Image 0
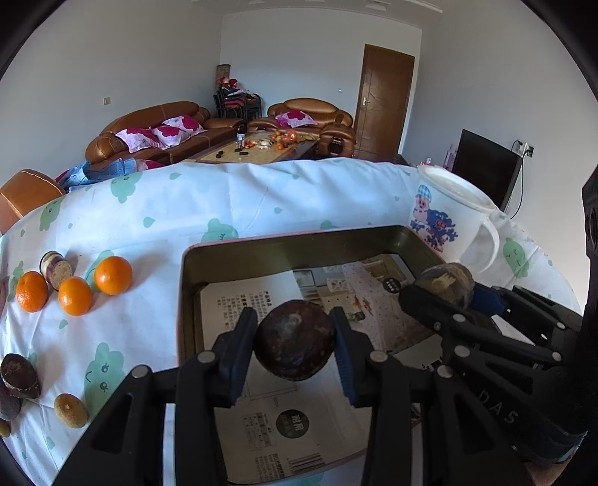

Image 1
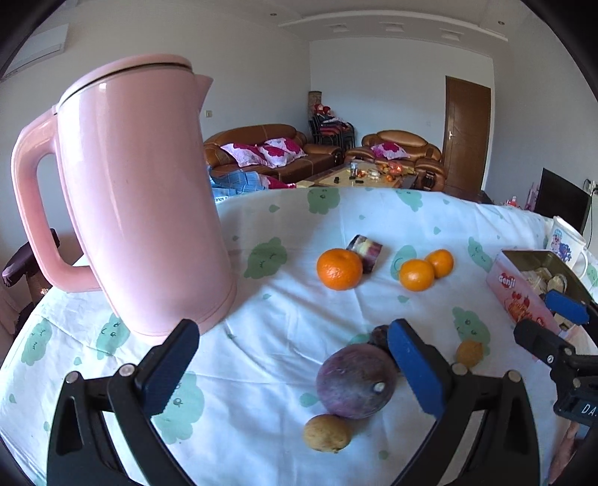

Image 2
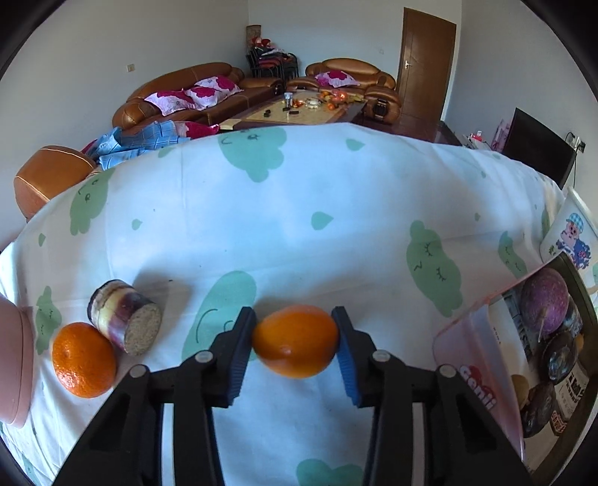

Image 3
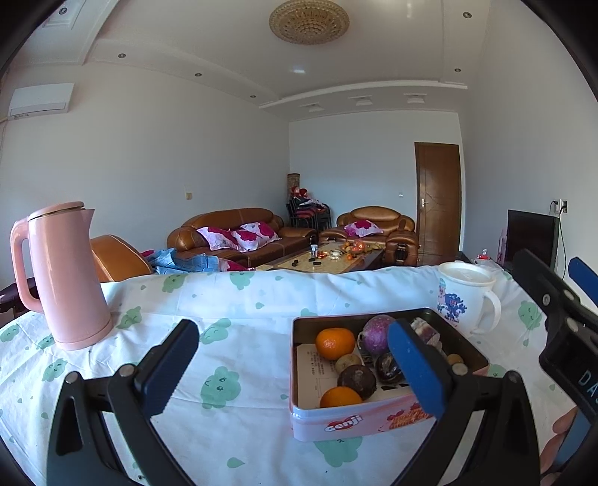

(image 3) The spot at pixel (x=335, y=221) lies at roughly 175.0 inches from the camera.
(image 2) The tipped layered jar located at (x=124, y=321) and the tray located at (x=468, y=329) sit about 7.9 inches from each other.
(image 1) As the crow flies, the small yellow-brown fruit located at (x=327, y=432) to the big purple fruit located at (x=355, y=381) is 1.4 inches.
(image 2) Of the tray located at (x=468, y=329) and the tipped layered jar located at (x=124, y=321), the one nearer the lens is the tipped layered jar.
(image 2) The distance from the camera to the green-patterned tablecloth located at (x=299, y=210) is 5.3 inches.
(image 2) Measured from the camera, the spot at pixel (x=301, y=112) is 50.8 inches away.
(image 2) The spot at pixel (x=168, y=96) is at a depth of 57.5 inches.
